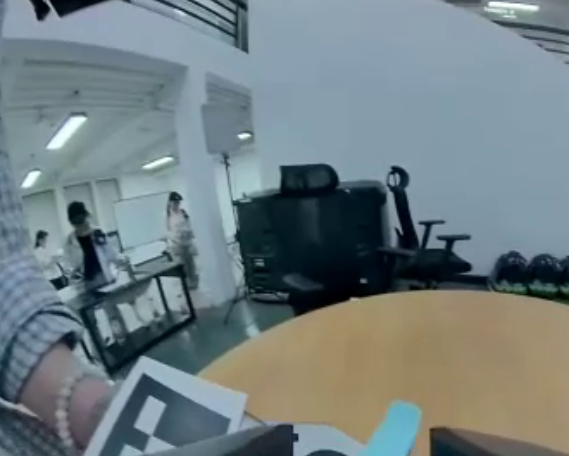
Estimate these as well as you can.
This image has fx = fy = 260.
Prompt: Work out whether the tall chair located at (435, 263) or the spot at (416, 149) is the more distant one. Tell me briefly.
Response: I'd go with the spot at (416, 149).

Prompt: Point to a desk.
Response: (142, 292)

